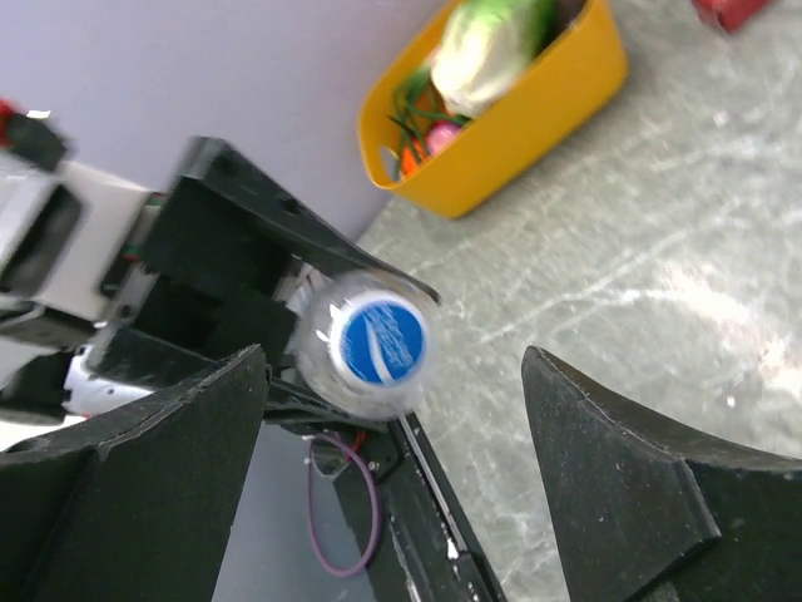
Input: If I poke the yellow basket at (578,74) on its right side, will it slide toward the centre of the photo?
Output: Yes.
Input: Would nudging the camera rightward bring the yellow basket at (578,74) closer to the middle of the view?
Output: Yes.
